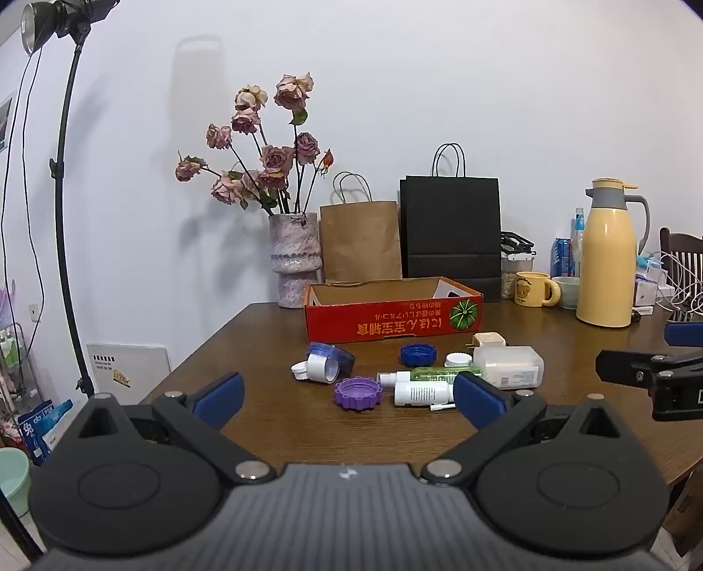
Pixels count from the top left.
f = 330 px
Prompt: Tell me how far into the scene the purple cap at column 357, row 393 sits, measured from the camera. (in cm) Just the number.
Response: 35.4

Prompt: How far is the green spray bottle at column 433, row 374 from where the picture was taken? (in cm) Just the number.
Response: 37.1

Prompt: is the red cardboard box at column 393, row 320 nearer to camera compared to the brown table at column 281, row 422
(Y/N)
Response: N

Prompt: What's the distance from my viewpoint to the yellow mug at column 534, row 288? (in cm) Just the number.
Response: 72.3

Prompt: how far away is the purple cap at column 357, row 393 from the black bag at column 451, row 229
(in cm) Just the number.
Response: 56.7

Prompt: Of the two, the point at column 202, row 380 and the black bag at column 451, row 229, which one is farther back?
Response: black bag at column 451, row 229

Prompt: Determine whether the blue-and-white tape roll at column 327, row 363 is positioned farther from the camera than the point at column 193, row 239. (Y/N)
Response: N

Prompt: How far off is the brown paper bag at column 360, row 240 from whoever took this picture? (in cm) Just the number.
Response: 84.1

